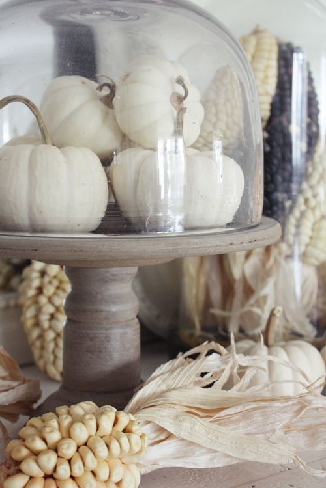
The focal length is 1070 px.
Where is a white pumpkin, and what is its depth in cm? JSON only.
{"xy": [176, 188], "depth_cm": 68.8}
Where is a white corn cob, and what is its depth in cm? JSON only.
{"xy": [44, 314], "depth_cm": 88.5}
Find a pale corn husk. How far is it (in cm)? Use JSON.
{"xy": [249, 293], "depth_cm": 89.7}
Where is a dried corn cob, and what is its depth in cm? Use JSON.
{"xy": [287, 136], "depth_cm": 89.0}
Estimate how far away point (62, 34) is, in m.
0.720
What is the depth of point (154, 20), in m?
0.731
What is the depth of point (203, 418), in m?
0.682
